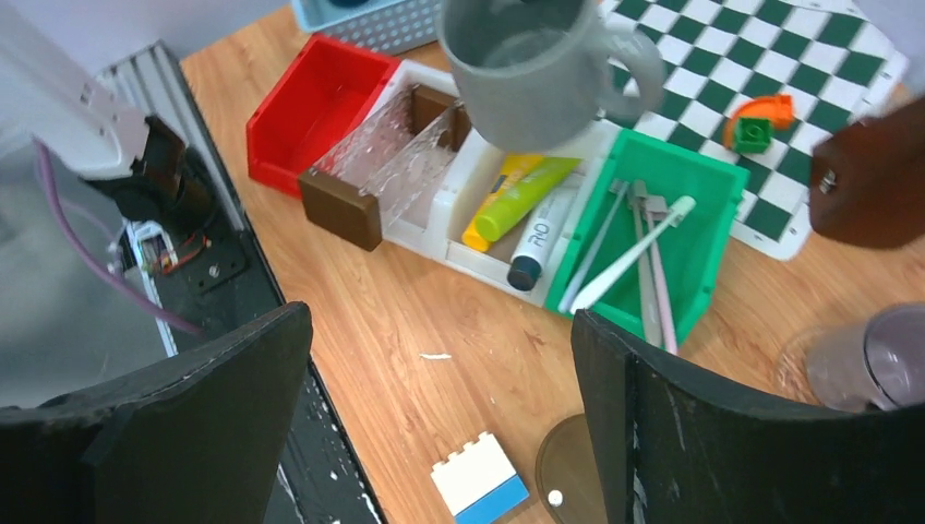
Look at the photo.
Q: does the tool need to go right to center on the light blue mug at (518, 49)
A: yep
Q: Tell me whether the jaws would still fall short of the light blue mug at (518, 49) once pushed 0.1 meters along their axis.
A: yep
